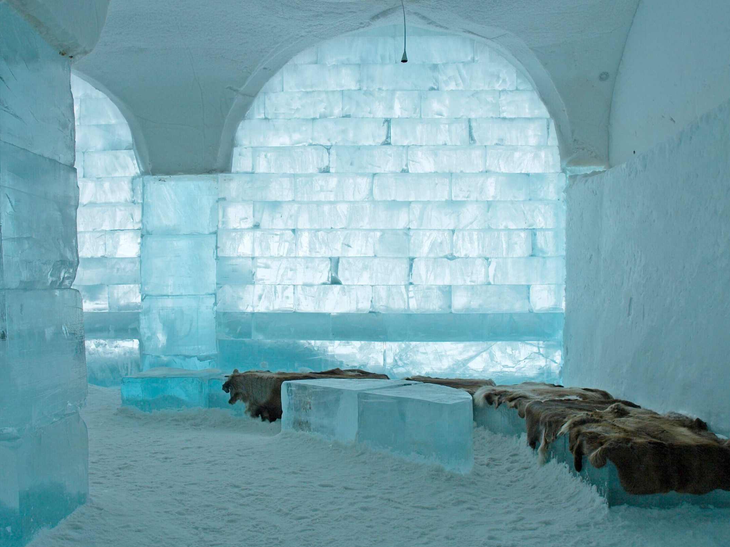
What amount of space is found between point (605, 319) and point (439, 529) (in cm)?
247

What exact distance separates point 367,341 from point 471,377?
939 mm

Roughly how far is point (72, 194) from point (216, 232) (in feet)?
9.55

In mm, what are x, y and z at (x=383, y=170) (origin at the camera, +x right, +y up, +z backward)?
(154, 878, -5178)

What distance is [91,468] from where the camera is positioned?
2.78 metres

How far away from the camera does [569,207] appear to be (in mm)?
5013

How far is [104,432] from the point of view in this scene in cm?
371

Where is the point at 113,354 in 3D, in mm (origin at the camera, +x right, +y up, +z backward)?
(-2322, -752, -5550)

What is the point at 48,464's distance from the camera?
6.45ft

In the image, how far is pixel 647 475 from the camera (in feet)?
7.51

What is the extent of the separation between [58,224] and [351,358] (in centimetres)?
338

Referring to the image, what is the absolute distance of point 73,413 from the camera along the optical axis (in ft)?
7.11

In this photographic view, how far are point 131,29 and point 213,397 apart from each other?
2672 millimetres

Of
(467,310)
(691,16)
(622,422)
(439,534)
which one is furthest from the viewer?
(467,310)

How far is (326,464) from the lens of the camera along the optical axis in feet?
9.44

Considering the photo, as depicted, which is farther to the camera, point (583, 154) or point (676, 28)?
point (583, 154)

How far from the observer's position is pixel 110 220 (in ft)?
18.1

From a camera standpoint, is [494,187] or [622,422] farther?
[494,187]

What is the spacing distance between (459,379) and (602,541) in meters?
2.30

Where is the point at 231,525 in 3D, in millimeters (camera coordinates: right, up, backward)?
(-483, -912, -2178)

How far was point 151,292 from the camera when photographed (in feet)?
16.6

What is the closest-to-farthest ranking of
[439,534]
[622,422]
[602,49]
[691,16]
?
[439,534], [622,422], [691,16], [602,49]

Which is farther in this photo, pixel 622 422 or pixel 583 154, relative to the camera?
pixel 583 154
